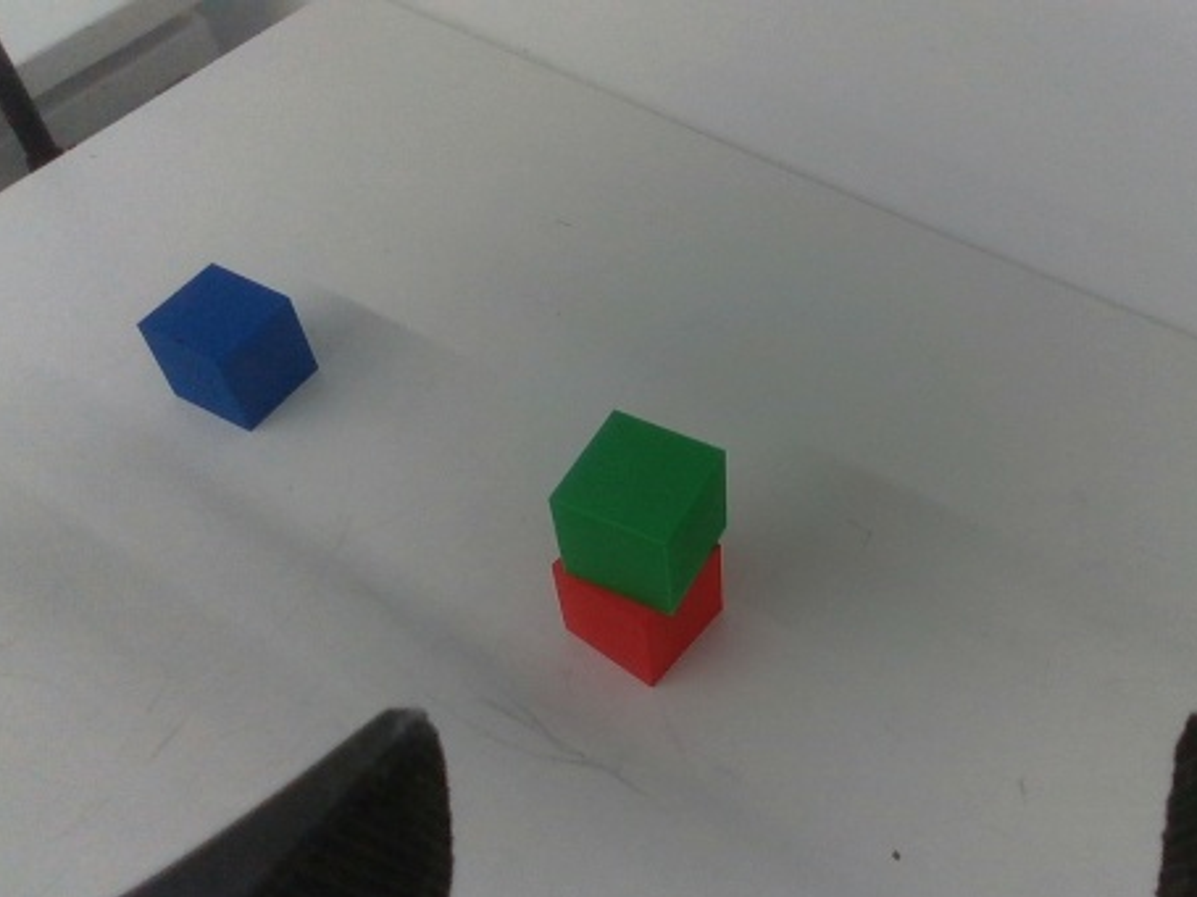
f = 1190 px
Planning a pinch grasp on the blue cube at <227, 338>: how wide is it?
Answer:
Approx. 7.3 cm
How wide does the hand have to open to take the green cube at <640, 490>?
Answer:
Approx. 6.5 cm
whats closer to the camera the blue cube at <227, 338> or the green cube at <640, 490>
Answer:
The green cube
need distance the green cube at <640, 490> to the red cube at <640, 635>
Answer:
Approx. 6.9 cm
